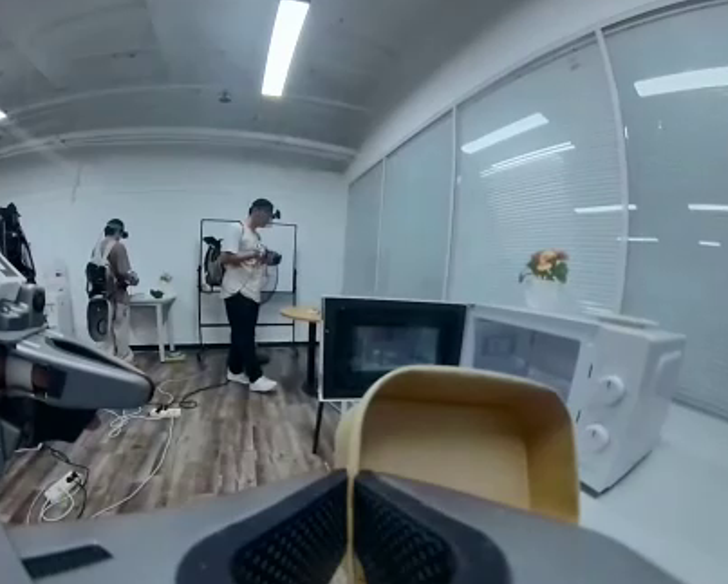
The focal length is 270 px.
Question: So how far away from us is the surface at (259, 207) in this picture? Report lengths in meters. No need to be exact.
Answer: approx. 2.3 m

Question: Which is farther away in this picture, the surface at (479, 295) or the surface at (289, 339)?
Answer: the surface at (289, 339)

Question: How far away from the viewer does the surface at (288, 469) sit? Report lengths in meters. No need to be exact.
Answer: approx. 1.3 m

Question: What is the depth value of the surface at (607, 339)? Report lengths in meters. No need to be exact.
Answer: approx. 0.3 m

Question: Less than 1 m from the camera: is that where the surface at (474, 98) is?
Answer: nope

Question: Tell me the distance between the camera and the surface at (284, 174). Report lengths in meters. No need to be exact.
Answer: approx. 3.5 m

